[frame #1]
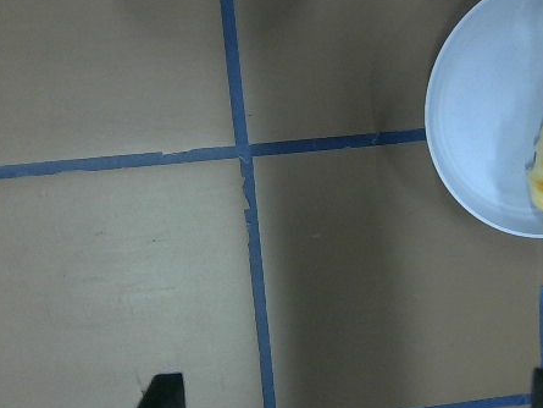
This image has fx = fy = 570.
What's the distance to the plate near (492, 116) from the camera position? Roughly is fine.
44 cm.
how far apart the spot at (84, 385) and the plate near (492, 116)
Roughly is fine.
40 cm.
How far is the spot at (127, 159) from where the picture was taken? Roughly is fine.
45 cm.
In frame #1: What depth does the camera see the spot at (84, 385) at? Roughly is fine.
48 cm.
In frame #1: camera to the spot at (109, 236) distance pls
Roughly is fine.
46 cm.
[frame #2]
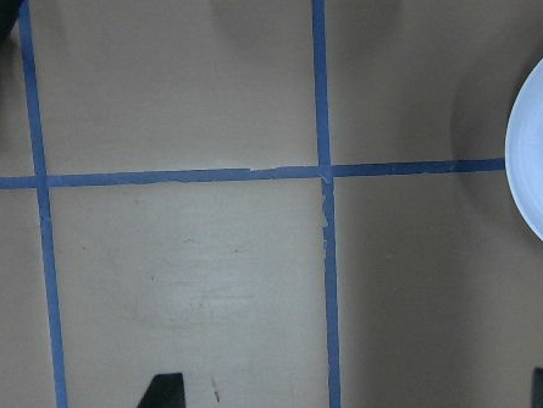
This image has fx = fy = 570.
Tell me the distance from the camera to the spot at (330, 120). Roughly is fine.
46 cm.
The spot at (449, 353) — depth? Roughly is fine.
48 cm.
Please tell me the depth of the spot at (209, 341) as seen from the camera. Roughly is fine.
50 cm.
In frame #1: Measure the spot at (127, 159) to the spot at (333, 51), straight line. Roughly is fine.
18 cm.
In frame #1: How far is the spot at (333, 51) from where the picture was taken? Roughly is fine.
43 cm.
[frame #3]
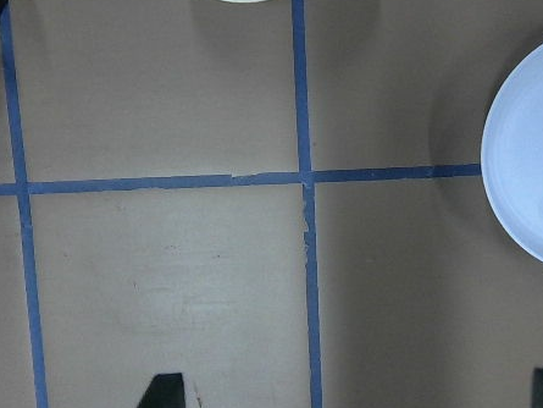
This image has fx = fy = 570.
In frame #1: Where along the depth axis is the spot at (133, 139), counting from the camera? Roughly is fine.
44 cm.
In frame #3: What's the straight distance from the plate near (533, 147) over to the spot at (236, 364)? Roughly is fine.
31 cm.
